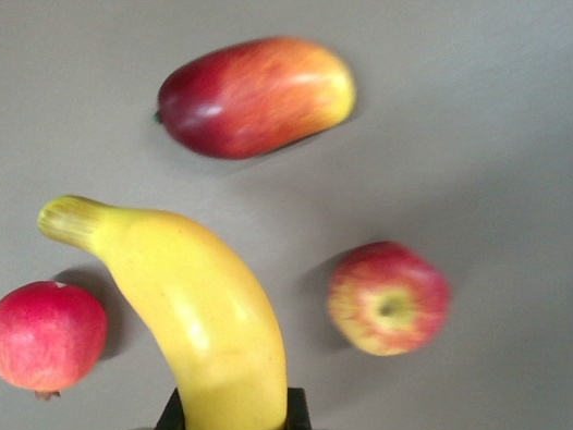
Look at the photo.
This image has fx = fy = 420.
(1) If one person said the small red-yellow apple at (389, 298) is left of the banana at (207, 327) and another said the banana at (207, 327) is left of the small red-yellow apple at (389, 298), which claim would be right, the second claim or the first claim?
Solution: The second claim.
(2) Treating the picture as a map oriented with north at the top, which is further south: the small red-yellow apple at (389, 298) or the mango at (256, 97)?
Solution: The small red-yellow apple.
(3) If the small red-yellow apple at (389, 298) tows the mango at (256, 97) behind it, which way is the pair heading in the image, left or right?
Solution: Right.
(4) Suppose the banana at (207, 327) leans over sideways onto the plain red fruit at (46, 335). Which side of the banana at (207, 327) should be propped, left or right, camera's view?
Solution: Left.
